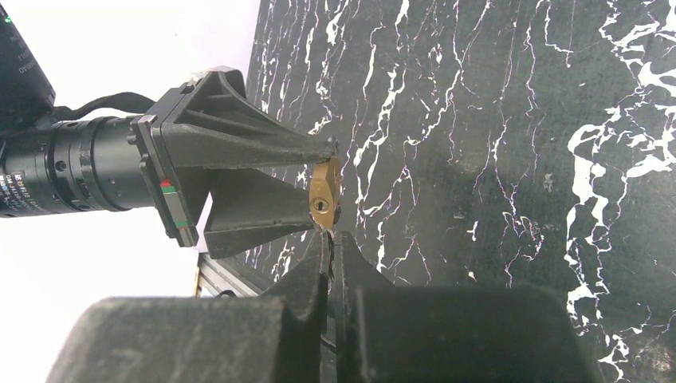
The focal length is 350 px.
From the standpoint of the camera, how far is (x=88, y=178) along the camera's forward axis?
19.2 centimetres

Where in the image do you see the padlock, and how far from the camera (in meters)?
[324,194], 0.171 meters

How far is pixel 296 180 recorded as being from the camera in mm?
480

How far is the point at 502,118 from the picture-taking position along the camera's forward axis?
10.52 inches

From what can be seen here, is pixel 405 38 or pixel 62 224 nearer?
pixel 405 38

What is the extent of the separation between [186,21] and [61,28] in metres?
0.19

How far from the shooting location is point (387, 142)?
0.36 m

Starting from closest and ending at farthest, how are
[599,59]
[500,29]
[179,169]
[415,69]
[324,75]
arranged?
[179,169] < [599,59] < [500,29] < [415,69] < [324,75]

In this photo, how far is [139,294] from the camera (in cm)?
65.1

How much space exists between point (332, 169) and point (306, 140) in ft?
0.07

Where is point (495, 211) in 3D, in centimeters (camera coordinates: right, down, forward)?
(12.0, 1.2, 26.3)

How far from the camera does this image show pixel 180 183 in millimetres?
175

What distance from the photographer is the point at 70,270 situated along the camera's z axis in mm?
577

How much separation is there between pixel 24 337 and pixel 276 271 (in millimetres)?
435

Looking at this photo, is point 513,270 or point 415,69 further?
point 415,69

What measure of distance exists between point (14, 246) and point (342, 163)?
0.53 metres

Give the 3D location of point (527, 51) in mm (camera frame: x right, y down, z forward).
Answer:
(143, -108, 259)

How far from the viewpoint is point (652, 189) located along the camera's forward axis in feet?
0.64
